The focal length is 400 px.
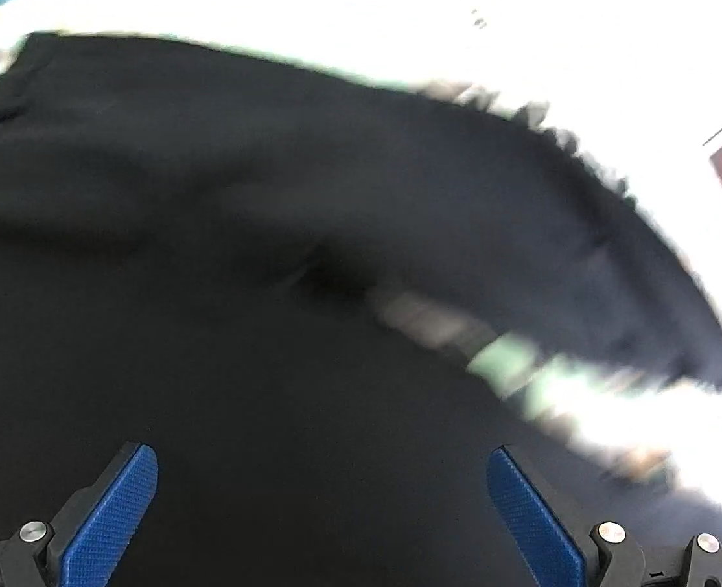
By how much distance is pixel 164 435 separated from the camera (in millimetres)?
125

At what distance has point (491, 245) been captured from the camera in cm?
25.0

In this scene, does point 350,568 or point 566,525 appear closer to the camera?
point 566,525

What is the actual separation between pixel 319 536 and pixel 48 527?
10.2 centimetres

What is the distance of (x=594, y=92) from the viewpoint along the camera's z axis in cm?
58.8

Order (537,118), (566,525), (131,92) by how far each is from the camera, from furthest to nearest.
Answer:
1. (537,118)
2. (131,92)
3. (566,525)

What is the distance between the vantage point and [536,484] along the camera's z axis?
83mm

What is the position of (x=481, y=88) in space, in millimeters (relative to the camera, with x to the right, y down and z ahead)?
(137, -227, 388)

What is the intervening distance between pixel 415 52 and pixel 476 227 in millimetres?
248

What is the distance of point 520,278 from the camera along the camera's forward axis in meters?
0.252

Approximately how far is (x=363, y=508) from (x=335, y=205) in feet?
0.471

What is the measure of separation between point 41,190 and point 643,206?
62.1cm

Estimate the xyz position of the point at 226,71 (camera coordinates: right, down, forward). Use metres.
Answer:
(-0.092, -0.163, 0.246)

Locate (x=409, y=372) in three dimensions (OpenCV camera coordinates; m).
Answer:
(0.023, 0.036, 0.182)

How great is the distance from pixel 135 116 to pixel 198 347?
5.80 inches

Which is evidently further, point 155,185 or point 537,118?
point 537,118

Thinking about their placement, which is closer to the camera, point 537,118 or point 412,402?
point 412,402

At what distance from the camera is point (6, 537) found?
0.264 ft

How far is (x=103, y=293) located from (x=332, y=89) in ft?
0.740

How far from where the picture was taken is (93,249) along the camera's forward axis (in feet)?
0.455

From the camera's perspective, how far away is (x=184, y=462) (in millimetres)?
124

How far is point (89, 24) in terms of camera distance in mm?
230

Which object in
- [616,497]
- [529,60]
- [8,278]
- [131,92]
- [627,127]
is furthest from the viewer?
[627,127]
